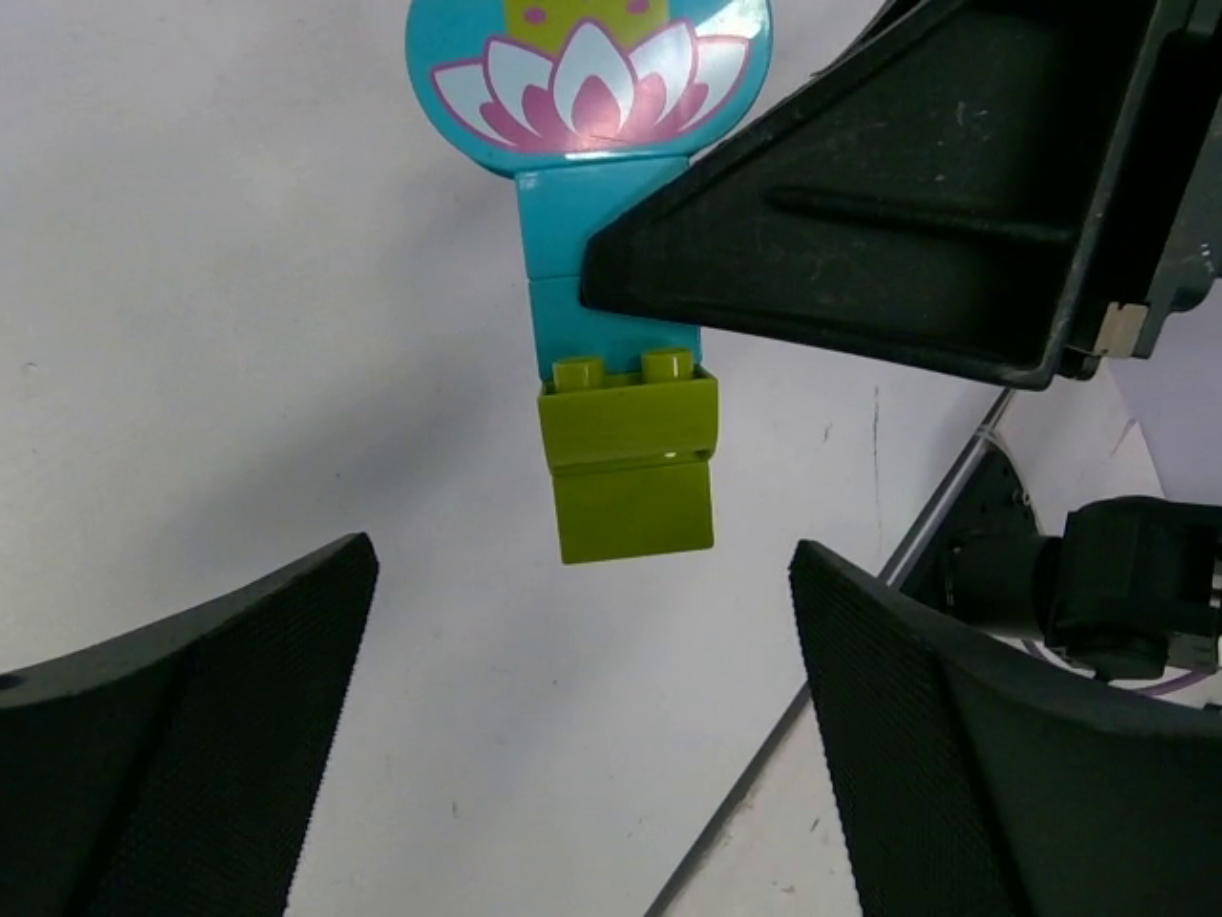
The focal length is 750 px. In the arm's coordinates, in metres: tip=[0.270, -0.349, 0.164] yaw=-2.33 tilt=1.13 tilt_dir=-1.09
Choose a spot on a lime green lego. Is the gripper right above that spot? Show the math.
Lime green lego: pixel (631, 440)
Spot straight below the gripper: (578, 551)
Offset right in the picture ≈ 0.001 m
Offset up in the picture ≈ 0.020 m
Picture right, in the arm's axes = (cos(yaw), sin(yaw)) = (cos(-2.33), sin(-2.33)) = (-0.688, -0.725)
Picture up, in the arm's axes = (-sin(yaw), cos(yaw)) = (0.725, -0.688)
Move = offset right · picture right + offset up · picture up = 0.001 · (-0.688, -0.725) + 0.020 · (0.725, -0.688) = (0.014, -0.014) m
Target = tip + move = (0.270, -0.349) + (0.014, -0.014) = (0.284, -0.363) m
Distance to move = √(0.014² + (-0.014)²) = 0.01980 m
Lined up (within 0.02 m)? 0.01980 < 0.02, so yes
